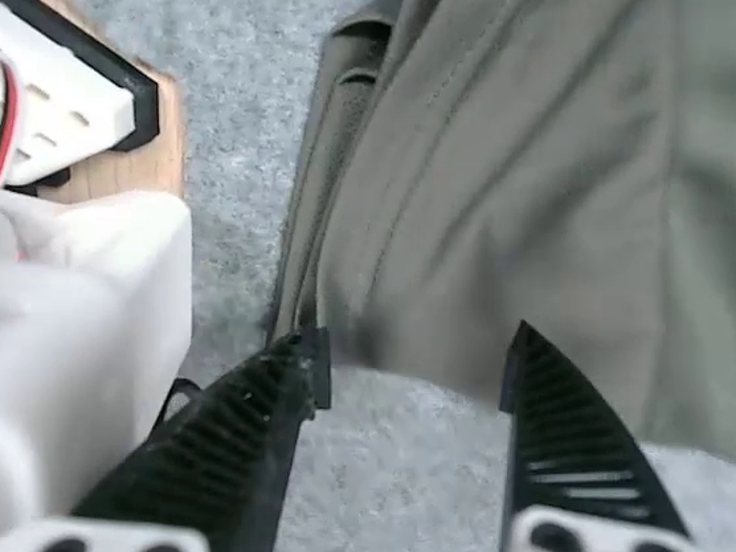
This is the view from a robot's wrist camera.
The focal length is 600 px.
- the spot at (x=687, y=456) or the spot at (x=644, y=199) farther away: spot at (x=687, y=456)
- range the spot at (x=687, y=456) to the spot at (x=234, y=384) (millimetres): 159
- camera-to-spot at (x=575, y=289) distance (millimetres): 168
